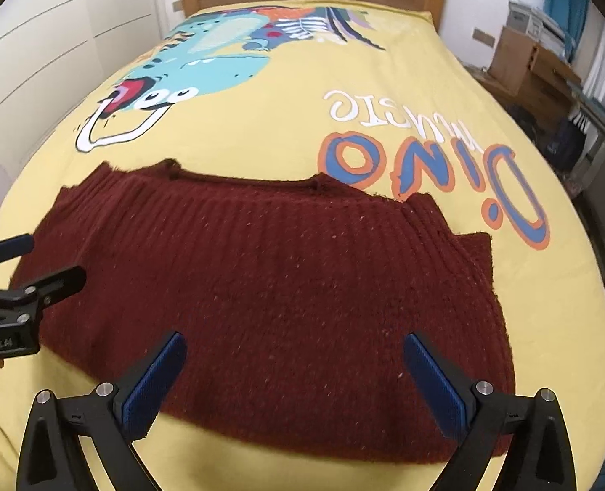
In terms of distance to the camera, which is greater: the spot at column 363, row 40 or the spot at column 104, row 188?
spot at column 363, row 40
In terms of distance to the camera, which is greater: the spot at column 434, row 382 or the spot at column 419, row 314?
spot at column 419, row 314
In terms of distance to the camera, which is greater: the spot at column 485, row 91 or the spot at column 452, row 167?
spot at column 485, row 91
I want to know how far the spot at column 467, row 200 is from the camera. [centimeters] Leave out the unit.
25.7
